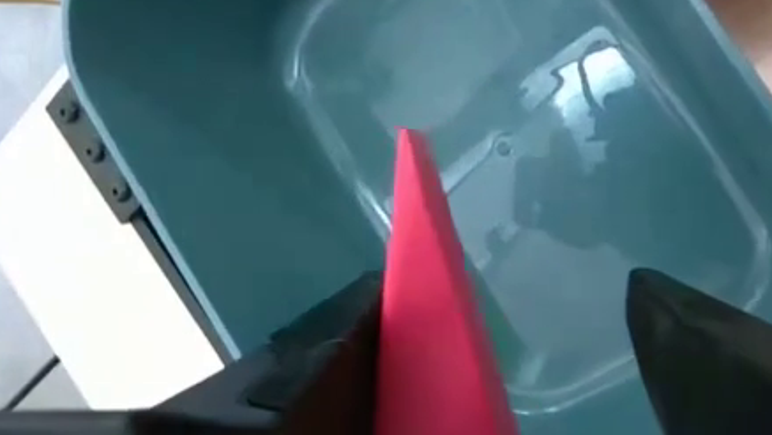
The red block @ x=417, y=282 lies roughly 2.8cm from the fingertips.
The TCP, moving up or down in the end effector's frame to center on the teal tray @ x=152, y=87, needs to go 2.9cm up.
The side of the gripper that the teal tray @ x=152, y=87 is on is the left.
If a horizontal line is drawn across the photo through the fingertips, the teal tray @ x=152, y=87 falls above it.
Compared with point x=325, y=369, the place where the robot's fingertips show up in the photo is higher.
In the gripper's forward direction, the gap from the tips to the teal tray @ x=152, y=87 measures 7.3cm.
